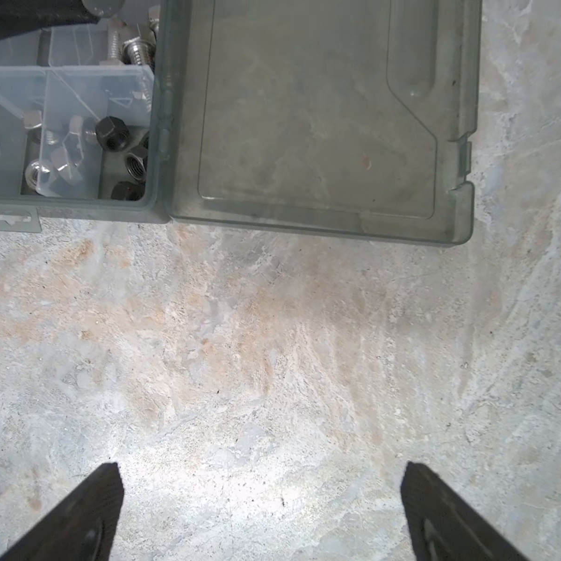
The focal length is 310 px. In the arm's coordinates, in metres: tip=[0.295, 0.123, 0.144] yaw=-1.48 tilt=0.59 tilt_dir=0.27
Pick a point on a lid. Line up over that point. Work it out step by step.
Lid: at (329, 98)
Going straight down, the gripper lands at: (279, 398)
Gap right in the picture: about 0.041 m
Gap up in the picture: about 0.205 m
Picture right, in the arm's axes = (cos(yaw), sin(yaw)) = (cos(-1.48), sin(-1.48)) = (0.091, -0.996)
Picture up, in the arm's axes = (-sin(yaw), cos(yaw)) = (0.996, 0.091)
Move = gap right * picture right + gap up * picture up = 0.041 * (0.091, -0.996) + 0.205 * (0.996, 0.091) = (0.208, -0.022) m
Target = tip + move = (0.295, 0.123) + (0.208, -0.022) = (0.503, 0.101) m
Distance to move = sqrt(0.208^2 + (-0.022)^2) = 0.209 m
Lined up before the move (within 0.02 m)? 0.209 >= 0.02, so no
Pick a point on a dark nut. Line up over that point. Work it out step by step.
Dark nut: at (111, 131)
Going straight down, the gripper lands at: (279, 398)
Gap right in the picture: about -0.116 m
Gap up in the picture: about 0.179 m
Picture right, in the arm's axes = (cos(yaw), sin(yaw)) = (cos(-1.48), sin(-1.48)) = (0.091, -0.996)
Picture up, in the arm's axes = (-sin(yaw), cos(yaw)) = (0.996, 0.091)
Move = gap right * picture right + gap up * picture up = -0.116 * (0.091, -0.996) + 0.179 * (0.996, 0.091) = (0.168, 0.132) m
Target = tip + move = (0.295, 0.123) + (0.168, 0.132) = (0.463, 0.255) m
Distance to move = sqrt(0.168^2 + 0.132^2) = 0.214 m
Lined up before the move (within 0.02 m)? 0.214 >= 0.02, so no
